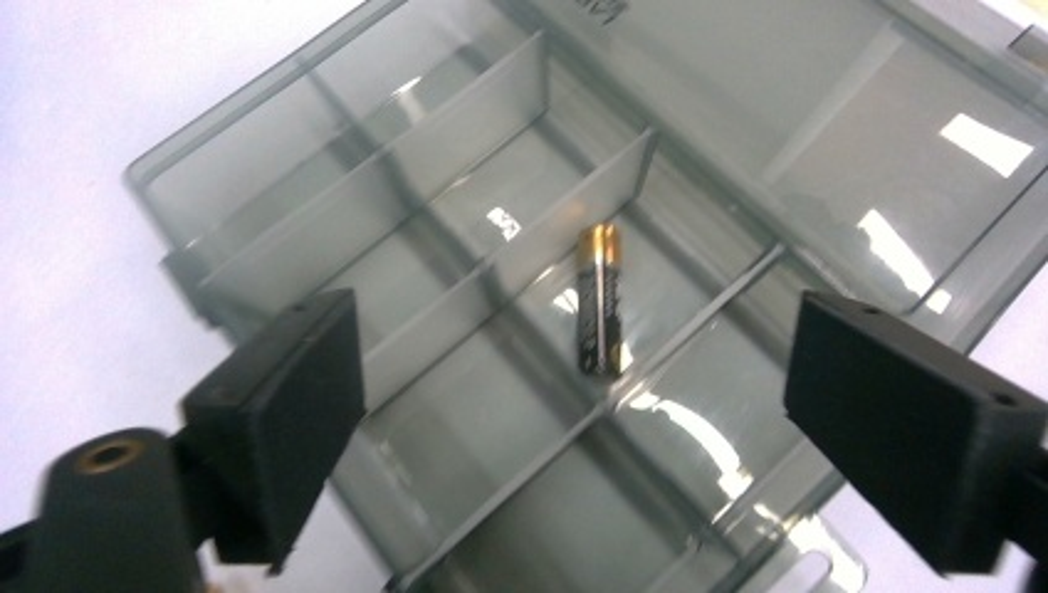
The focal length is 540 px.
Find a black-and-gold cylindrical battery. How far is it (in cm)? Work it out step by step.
Pixel: (599, 240)
Edge pixels: (597, 226), (600, 376)
Size in pixels = √((600 − 597)² + (376 − 226)²) = 150 px
Real size ≈ 4.8 cm
Depth = focal length × real size ÷ size in pixels = 540 × 4.8 ÷ 150 = 17.3 cm
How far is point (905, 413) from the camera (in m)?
0.07
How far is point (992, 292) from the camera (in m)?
0.17
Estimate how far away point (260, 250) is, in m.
0.15
